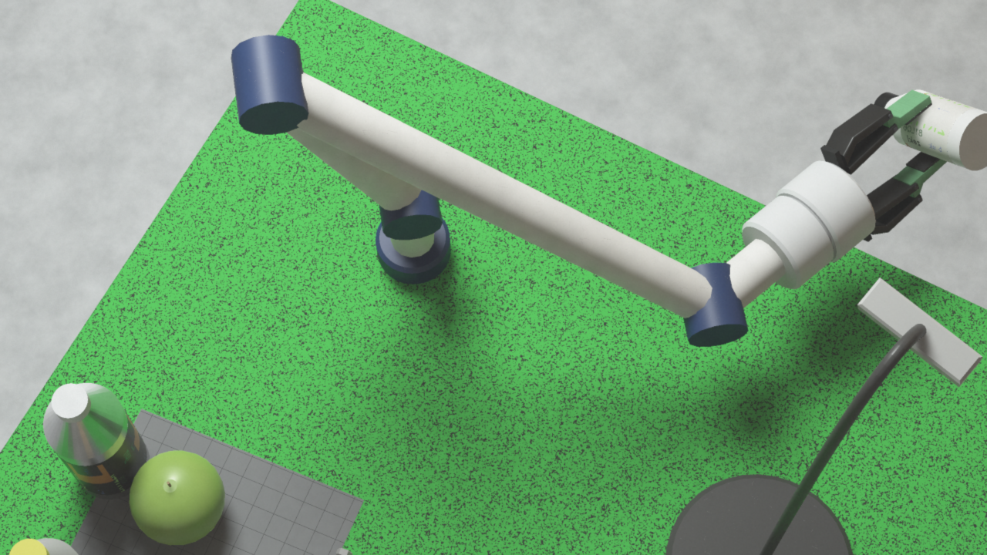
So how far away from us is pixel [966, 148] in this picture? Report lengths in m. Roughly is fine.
1.6
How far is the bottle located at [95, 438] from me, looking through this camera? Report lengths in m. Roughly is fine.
1.6
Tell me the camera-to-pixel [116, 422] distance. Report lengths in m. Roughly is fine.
1.6
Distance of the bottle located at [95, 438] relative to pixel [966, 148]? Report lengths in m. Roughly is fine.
0.8
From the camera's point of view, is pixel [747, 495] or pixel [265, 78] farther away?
pixel [747, 495]
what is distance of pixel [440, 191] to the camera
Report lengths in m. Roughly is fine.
1.5
